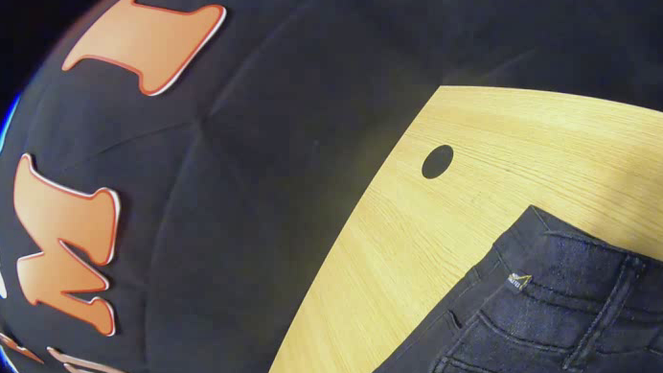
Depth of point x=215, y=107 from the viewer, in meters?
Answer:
0.425m.
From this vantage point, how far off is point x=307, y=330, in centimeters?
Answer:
52.9cm.
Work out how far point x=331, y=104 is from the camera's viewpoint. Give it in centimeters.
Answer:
49.4cm.
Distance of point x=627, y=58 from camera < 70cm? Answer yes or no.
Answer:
Yes.
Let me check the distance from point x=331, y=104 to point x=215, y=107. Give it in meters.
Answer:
0.186m.
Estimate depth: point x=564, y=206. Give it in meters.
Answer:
0.211m.
